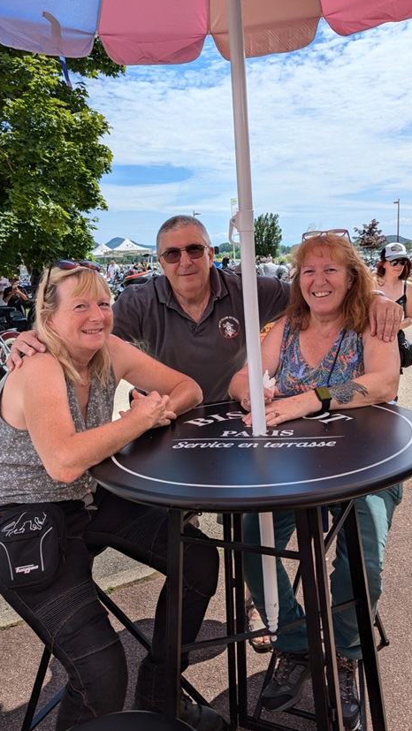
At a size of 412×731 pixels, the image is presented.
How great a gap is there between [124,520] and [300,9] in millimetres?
2359

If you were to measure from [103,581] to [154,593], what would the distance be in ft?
1.02

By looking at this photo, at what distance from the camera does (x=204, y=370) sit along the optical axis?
270cm

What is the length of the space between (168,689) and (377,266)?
5.01 meters

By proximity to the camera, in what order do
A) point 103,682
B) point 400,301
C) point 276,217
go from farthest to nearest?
point 276,217, point 400,301, point 103,682

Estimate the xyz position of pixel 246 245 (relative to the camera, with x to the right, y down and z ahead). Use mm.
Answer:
(121, -361, 1607)

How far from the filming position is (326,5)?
237 centimetres

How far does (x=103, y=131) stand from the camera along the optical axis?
1055cm

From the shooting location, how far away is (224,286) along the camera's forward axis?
277 centimetres

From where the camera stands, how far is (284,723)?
1.97 metres

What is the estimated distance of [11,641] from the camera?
2.46 meters

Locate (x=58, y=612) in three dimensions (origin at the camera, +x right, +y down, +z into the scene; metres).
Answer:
(-0.43, 0.72, 1.57)

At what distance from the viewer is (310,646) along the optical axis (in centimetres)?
140

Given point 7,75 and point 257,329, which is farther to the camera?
point 7,75

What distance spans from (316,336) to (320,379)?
207 millimetres

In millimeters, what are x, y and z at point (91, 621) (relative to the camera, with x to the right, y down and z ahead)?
(-333, 745, 1580)

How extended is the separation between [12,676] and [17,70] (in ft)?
32.4

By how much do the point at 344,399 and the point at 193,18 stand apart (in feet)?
6.33

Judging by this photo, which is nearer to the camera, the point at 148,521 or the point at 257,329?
the point at 257,329

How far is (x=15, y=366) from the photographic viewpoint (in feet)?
5.87

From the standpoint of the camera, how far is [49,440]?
1600 millimetres

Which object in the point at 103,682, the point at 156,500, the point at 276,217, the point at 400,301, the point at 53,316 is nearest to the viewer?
the point at 156,500
